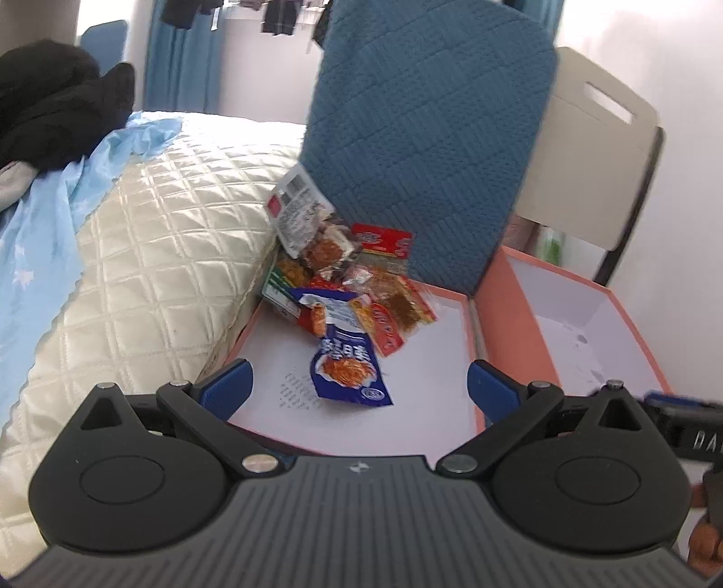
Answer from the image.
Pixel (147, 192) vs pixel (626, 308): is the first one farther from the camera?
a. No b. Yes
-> a
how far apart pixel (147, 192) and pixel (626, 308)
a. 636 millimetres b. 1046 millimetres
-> b
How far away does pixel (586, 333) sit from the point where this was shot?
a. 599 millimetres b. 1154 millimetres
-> a
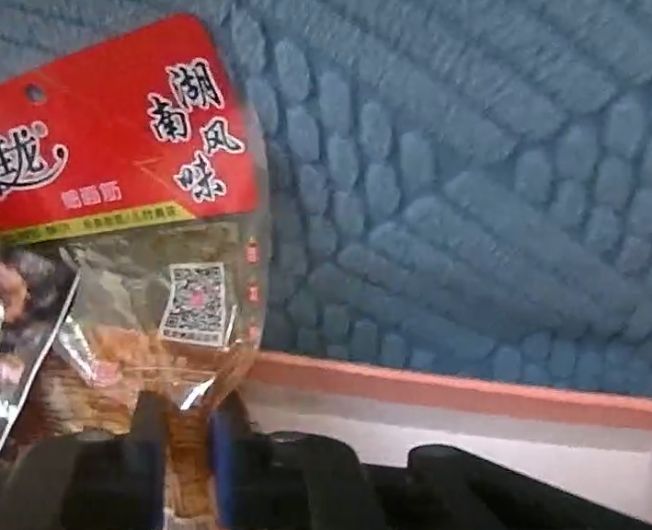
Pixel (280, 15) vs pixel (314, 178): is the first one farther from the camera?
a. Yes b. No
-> b
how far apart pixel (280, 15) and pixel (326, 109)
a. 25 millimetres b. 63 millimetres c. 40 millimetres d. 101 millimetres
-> a
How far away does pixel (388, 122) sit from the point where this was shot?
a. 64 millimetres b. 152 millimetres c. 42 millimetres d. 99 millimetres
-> b
